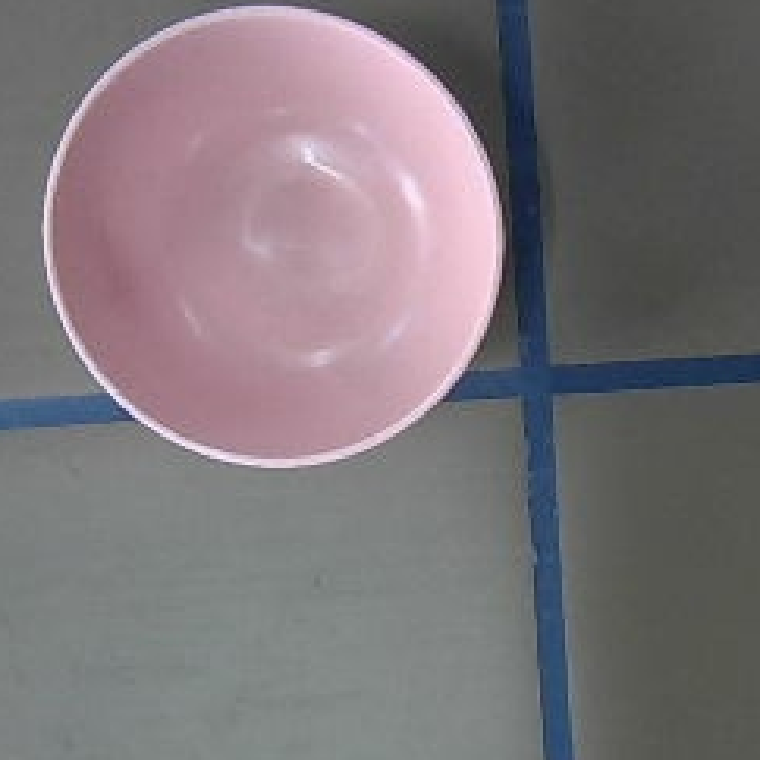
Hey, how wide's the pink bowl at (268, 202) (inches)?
~5.3 in.
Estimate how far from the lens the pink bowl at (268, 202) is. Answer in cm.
~46.9 cm.
